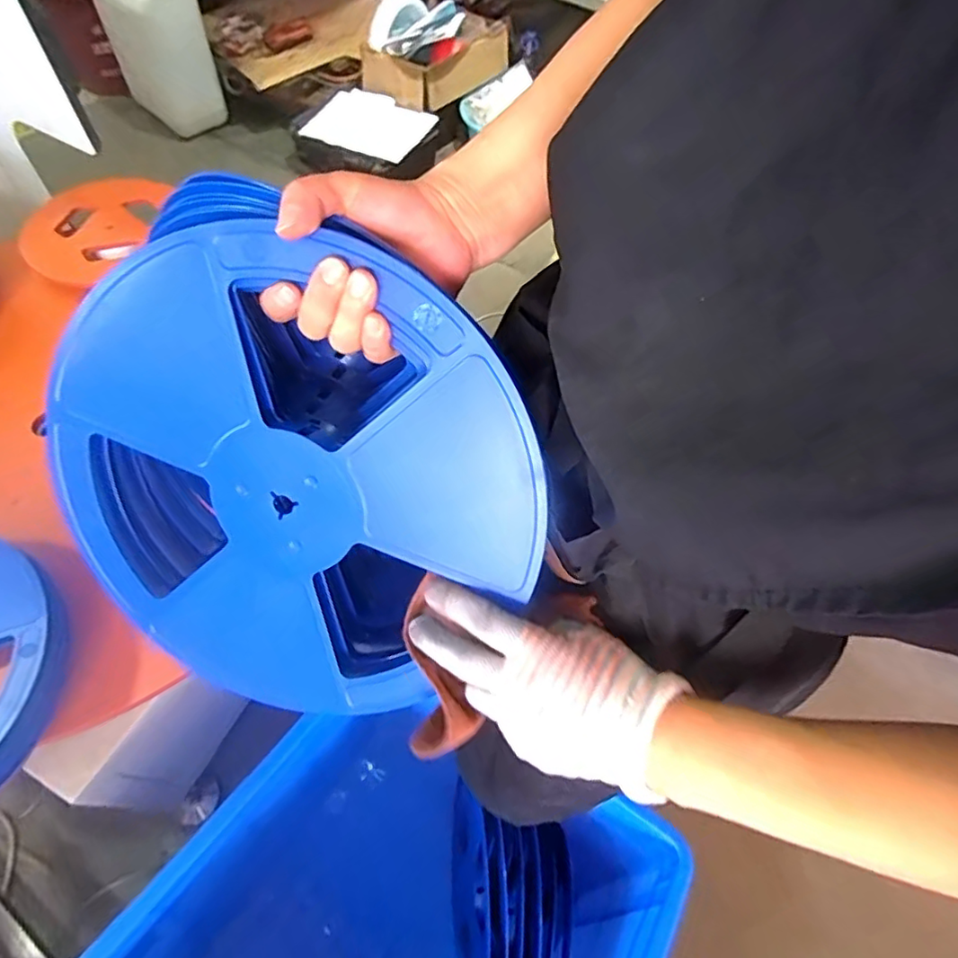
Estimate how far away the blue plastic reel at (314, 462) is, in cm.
36.5
